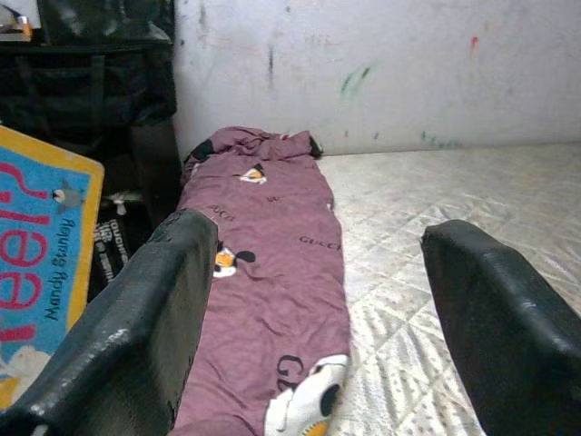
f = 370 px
Query: Given pixel (345, 396) and pixel (297, 42), return the one farther from the camera.
Result: Pixel (297, 42)
Query: Is pixel (309, 199) nearer the camera than the wall seen at (363, 64) is? (yes/no)
Result: Yes
Query: How far does the camera sit from pixel (281, 240)?
Result: 875mm
Query: Given pixel (372, 215) and pixel (348, 361), return the one closer to the camera.
Result: Pixel (348, 361)
Query: Depth of pixel (450, 295) from the viewer?
Result: 88mm
